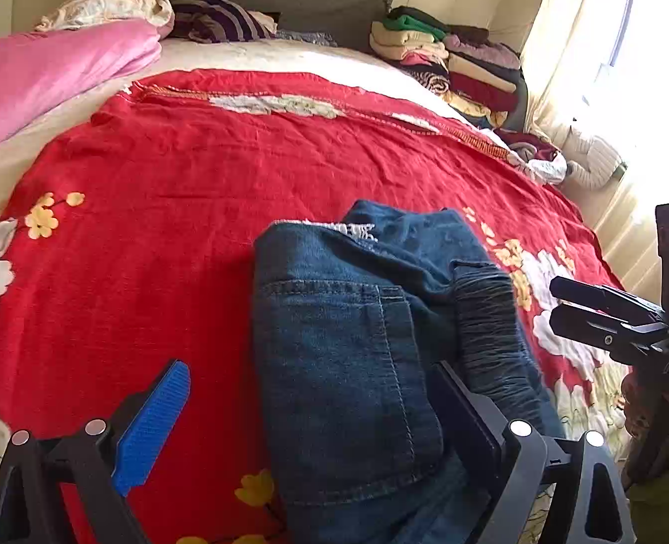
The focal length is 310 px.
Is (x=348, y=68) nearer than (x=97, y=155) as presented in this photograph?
No

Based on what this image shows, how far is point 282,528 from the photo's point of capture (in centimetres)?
10.4

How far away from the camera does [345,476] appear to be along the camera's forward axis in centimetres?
9.9

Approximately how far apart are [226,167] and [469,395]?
247mm

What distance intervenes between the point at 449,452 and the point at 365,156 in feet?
1.027

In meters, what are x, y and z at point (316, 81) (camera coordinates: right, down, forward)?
(-0.031, -0.414, 0.574)

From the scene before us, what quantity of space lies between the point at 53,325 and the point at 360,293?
175mm

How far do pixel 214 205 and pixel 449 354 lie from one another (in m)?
0.187

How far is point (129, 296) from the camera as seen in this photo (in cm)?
14.8

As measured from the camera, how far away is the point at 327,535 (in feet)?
0.280

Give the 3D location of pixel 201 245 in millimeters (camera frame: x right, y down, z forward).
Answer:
(-86, -18, 187)

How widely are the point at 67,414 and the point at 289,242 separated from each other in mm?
153

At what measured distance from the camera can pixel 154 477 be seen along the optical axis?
0.100m

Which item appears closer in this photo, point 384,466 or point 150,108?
point 384,466

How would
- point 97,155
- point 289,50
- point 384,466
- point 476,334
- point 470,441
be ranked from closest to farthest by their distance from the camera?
point 470,441, point 384,466, point 476,334, point 97,155, point 289,50

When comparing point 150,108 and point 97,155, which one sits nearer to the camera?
point 97,155

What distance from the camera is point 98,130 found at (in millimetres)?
226

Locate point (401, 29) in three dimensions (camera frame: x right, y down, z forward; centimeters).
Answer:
(41.9, -139.2, 132.9)

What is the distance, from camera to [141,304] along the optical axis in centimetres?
14.8

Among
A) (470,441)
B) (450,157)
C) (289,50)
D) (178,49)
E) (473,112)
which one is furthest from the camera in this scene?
(473,112)

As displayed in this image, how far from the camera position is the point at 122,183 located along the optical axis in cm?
20.3

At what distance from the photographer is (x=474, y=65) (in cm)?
137.4

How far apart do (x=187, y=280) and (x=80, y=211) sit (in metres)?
0.119
